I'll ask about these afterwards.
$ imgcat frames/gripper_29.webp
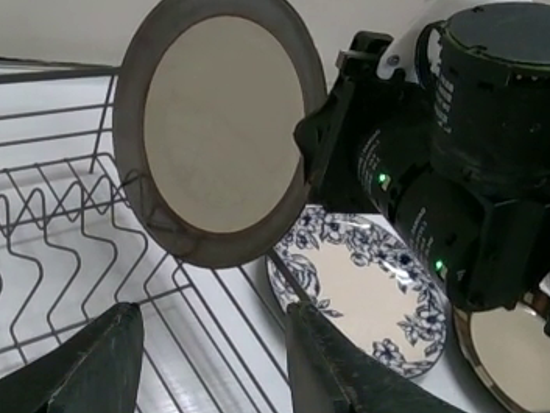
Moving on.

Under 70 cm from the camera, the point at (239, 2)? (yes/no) Yes
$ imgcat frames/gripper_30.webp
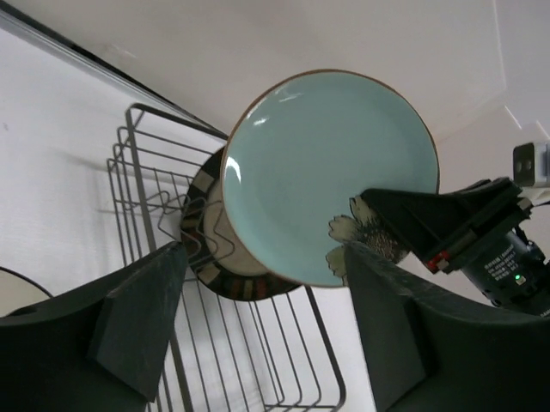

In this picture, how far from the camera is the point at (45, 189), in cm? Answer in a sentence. From the lens, the point at (45, 189) is about 37.4 cm away.
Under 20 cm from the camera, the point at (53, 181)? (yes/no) No
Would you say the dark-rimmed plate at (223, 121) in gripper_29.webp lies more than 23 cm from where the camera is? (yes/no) Yes
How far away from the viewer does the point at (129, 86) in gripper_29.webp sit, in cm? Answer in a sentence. The z-distance from the camera to the point at (129, 86) in gripper_29.webp is 50.6 cm.
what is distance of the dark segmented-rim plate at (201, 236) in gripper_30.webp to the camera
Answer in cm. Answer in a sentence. Along the camera's viewing axis, the dark segmented-rim plate at (201, 236) in gripper_30.webp is 46.9 cm out.
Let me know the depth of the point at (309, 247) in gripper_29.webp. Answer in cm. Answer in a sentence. Measured from the camera, the point at (309, 247) in gripper_29.webp is 67.3 cm away.
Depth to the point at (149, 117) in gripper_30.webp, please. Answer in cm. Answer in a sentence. The estimated depth of the point at (149, 117) in gripper_30.webp from the camera is 56.8 cm.
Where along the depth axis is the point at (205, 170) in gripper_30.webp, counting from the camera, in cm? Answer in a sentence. The picture puts the point at (205, 170) in gripper_30.webp at a depth of 47.7 cm.
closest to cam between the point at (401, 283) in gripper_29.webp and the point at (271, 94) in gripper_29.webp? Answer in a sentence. Between the point at (401, 283) in gripper_29.webp and the point at (271, 94) in gripper_29.webp, the one more in the foreground is the point at (271, 94) in gripper_29.webp.
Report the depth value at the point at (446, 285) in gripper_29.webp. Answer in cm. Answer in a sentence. The distance from the camera to the point at (446, 285) in gripper_29.webp is 26.2 cm.
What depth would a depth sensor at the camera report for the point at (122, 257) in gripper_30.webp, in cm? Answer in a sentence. The depth of the point at (122, 257) in gripper_30.webp is 39.8 cm.
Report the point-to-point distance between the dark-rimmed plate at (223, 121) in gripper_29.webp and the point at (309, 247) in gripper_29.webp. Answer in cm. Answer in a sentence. The dark-rimmed plate at (223, 121) in gripper_29.webp and the point at (309, 247) in gripper_29.webp sit about 24.1 cm from each other.
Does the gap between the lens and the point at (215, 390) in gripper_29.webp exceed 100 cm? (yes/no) No
